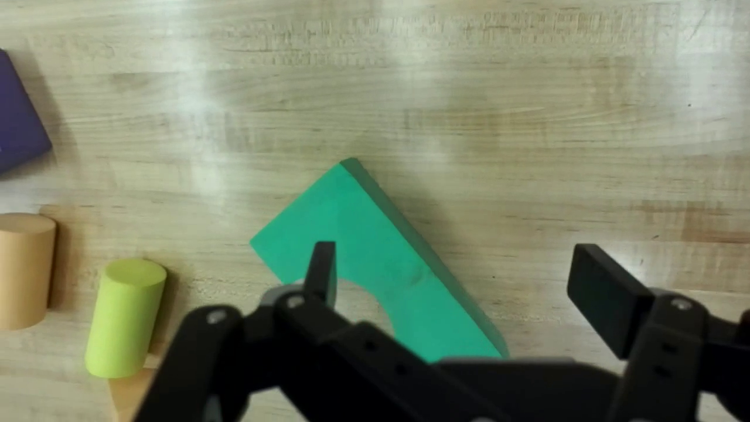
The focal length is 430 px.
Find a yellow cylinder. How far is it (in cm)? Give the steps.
Position in the image: (126, 319)
Opposite edges: (113, 378), (137, 258)
Size in pixels = √((137 − 113)² + (378 − 258)²) = 122 px
True size ≈ 8.5 cm
Depth = focal length × true size / size in pixels = 430 × 8.5 / 122 = 30.0 cm
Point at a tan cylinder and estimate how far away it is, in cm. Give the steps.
Position in the image: (23, 272)
Opposite edges: (29, 213), (29, 326)
Size in pixels = 326 − 213 = 113 px
True size ≈ 8.4 cm
Depth = focal length × true size / size in pixels = 430 × 8.4 / 113 = 32.0 cm
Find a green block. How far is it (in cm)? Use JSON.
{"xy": [375, 235], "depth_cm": 24.3}
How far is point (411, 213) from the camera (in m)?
0.275
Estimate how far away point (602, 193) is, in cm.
25.2
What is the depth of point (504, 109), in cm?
25.2
